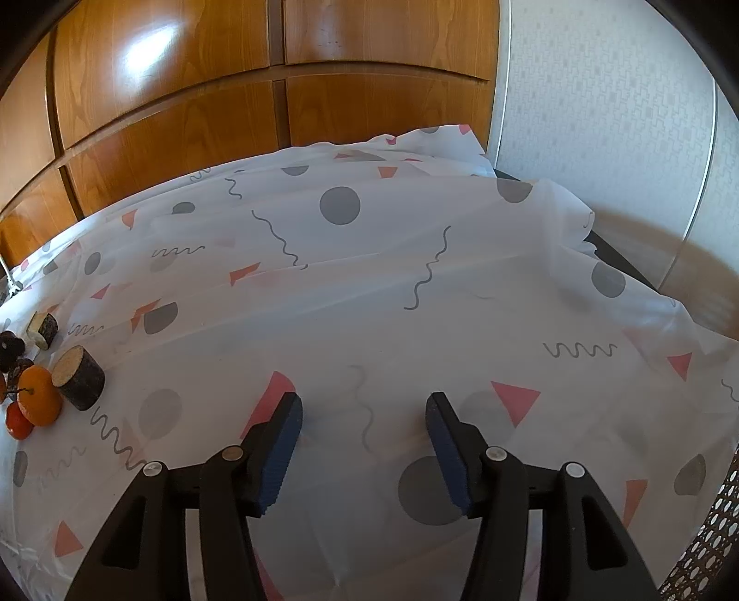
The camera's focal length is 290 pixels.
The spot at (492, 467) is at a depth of 2.6 inches.
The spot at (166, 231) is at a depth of 9.4 inches.
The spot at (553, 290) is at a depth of 6.9 inches.
